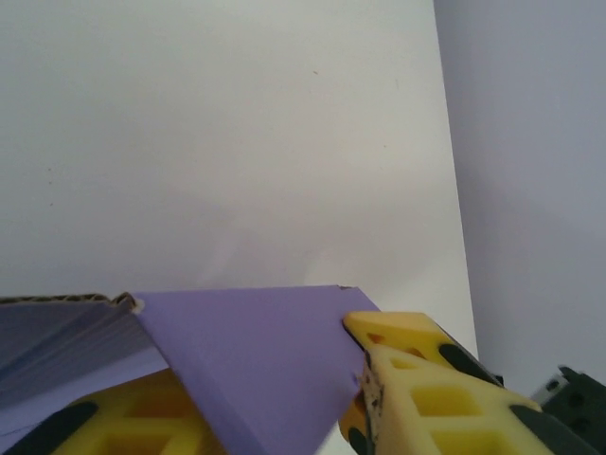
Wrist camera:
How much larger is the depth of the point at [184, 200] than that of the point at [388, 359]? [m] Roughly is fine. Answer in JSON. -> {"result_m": 0.16}
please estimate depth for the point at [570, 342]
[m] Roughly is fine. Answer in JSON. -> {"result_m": 0.56}
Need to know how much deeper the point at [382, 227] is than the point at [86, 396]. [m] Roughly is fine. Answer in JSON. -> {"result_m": 0.35}
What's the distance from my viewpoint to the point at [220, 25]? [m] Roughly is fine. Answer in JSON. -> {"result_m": 0.27}
